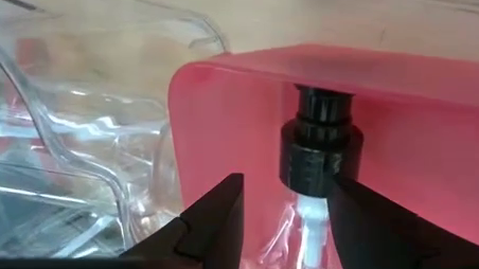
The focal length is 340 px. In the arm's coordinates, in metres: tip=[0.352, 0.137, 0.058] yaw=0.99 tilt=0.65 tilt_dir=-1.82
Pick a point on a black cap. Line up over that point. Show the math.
Black cap: at (316, 144)
Where the gripper would land: (297, 181)
Offset right in the picture ≈ 0.003 m
Offset up in the picture ≈ 0.013 m
Picture right, in the arm's axes = (cos(yaw), sin(yaw)) = (cos(0.99), sin(0.99)) = (0.549, 0.836)
Picture up, in the arm's axes = (-sin(yaw), cos(yaw)) = (-0.836, 0.549)
Move = offset right × picture right + offset up × picture up = 0.003 × (0.549, 0.836) + 0.013 × (-0.836, 0.549) = (-0.009, 0.010) m
Target = tip + move = (0.352, 0.137) + (-0.009, 0.010) = (0.343, 0.147) m
Distance to move = √((-0.009)² + 0.010²) = 0.013 m
Lined up already (within 0.02 m)? 0.013 < 0.02, so yes
